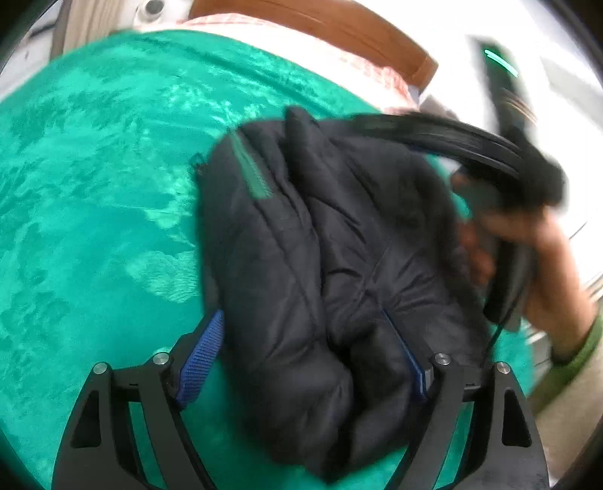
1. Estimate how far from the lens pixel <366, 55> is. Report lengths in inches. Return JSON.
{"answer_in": 47.3}
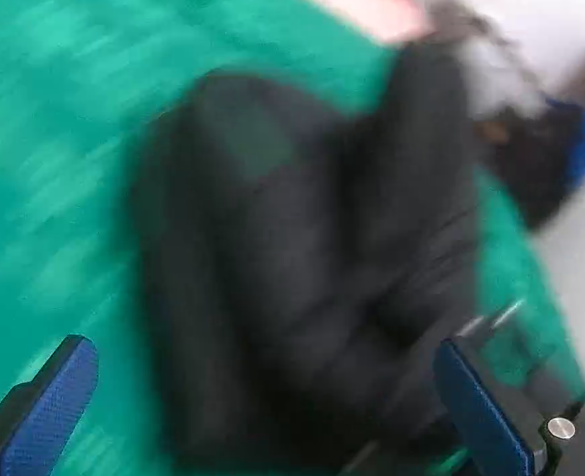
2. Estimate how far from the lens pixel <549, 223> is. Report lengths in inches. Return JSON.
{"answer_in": 89.7}
